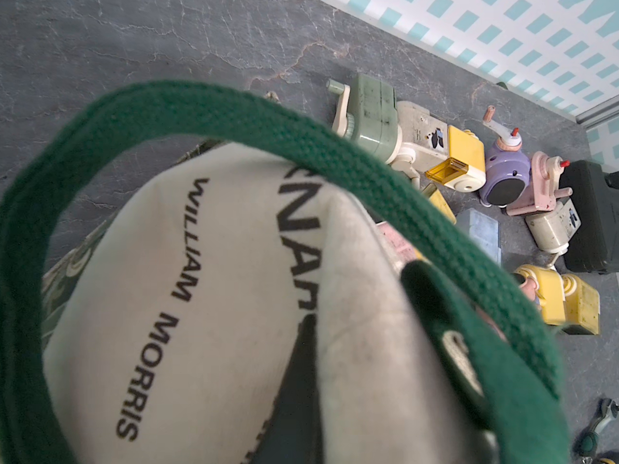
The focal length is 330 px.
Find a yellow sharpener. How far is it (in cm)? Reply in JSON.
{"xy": [458, 173], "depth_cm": 44.7}
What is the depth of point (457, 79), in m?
0.579
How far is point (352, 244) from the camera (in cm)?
7.8
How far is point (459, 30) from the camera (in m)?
0.528
